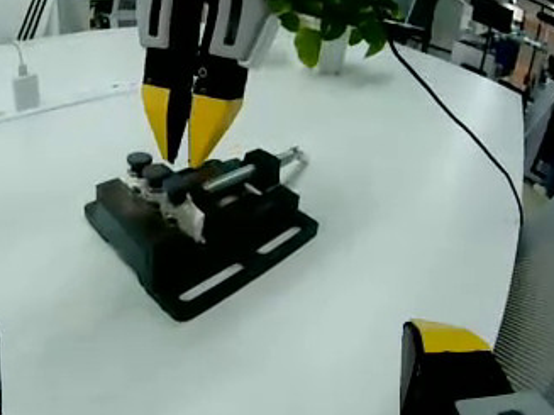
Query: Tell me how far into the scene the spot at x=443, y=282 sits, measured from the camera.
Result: About 28.6 cm.
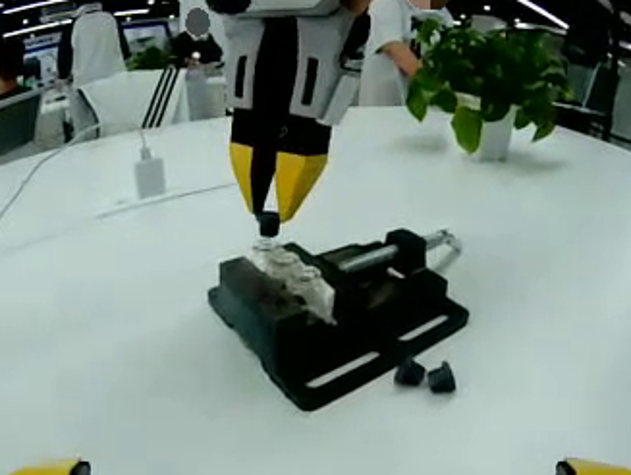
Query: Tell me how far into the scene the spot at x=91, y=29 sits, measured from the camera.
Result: About 176.1 cm.
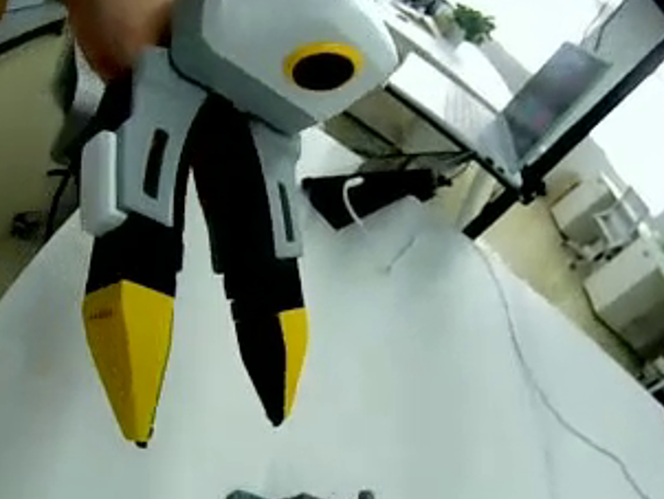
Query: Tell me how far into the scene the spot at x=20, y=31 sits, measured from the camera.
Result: About 132.8 cm.
